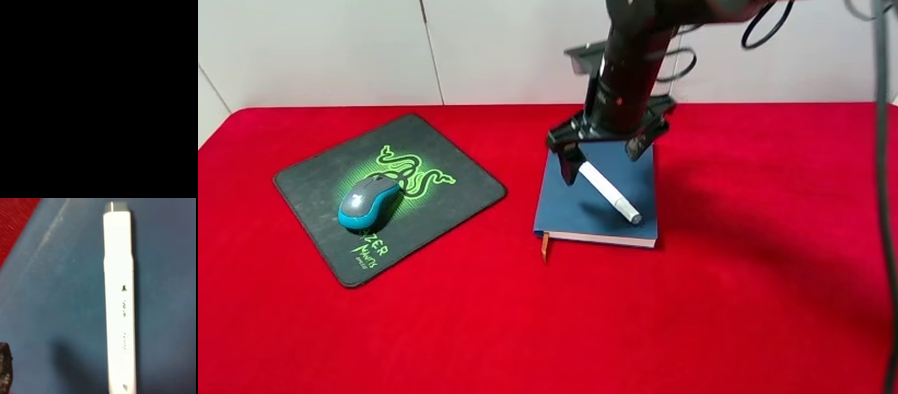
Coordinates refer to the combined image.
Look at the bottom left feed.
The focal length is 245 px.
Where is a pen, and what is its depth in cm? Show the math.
Location: (119, 300)
Endpoints: (105, 298), (134, 297)
Span in pixels = √((134 - 105)² + (298 - 297)²) = 29 px
Real span ≈ 1.5 cm
Depth = focal length × real span / span in pixels = 245 × 1.5 / 29 = 12.7 cm
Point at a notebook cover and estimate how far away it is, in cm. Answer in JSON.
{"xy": [56, 304], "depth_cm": 15.0}
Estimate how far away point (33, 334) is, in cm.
15.5
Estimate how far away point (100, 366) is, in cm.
15.5
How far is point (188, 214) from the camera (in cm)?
13.1
